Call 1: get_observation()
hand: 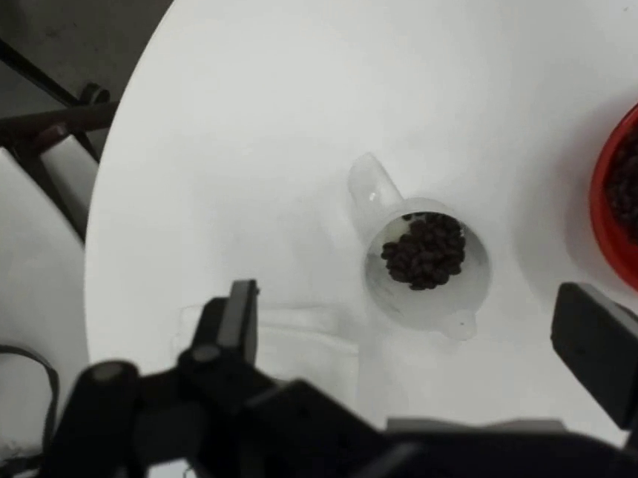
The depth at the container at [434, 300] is 444 millimetres.
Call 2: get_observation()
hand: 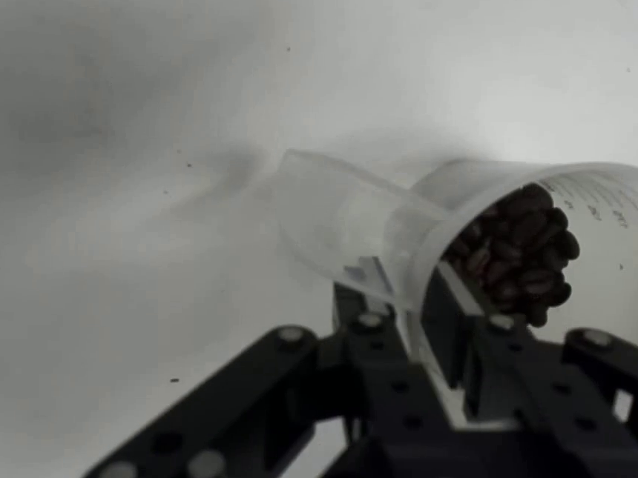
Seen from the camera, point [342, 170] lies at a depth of 209 millimetres.
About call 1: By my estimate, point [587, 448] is 94 millimetres from the camera.
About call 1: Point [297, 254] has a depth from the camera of 455 millimetres.
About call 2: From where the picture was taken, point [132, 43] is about 199 millimetres away.
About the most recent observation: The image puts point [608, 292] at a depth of 211 millimetres.
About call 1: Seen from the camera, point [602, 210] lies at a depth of 352 millimetres.
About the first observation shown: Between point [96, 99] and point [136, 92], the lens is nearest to point [136, 92].
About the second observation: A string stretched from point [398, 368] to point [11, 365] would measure 184 millimetres.
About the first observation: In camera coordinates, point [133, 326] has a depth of 504 millimetres.
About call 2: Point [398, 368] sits 104 millimetres from the camera.
